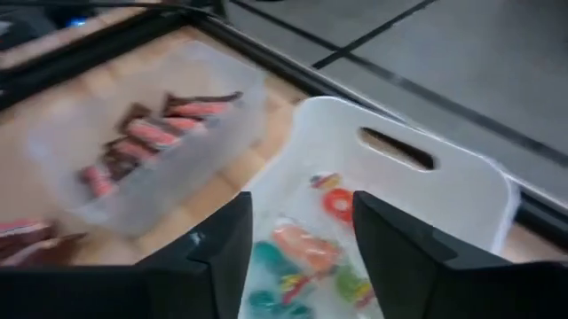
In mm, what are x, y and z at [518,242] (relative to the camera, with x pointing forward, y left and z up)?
(212, -175, -63)

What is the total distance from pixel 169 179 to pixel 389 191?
17.6 cm

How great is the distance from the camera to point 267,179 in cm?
21.2

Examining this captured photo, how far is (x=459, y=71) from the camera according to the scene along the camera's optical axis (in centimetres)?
171.6

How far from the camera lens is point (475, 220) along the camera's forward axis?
164mm

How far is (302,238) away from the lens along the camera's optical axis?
0.202m

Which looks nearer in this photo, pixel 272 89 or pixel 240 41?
pixel 272 89

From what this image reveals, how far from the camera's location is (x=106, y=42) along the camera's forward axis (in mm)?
454

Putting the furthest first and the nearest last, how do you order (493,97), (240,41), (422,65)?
1. (422,65)
2. (493,97)
3. (240,41)

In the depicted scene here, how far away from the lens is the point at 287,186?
0.753ft

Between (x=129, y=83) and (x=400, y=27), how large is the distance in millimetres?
2226

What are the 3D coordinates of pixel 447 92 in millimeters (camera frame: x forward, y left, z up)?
(1614, -927, 369)

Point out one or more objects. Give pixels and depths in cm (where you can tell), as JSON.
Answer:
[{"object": "clear tray", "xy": [145, 145]}, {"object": "white tray", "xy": [417, 191], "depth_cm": 20.7}]

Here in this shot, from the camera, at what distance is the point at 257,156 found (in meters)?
0.291

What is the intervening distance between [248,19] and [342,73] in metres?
1.043

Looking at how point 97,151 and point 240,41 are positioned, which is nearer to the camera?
point 97,151

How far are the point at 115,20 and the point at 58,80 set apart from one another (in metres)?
0.176

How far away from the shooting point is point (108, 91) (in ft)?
0.933
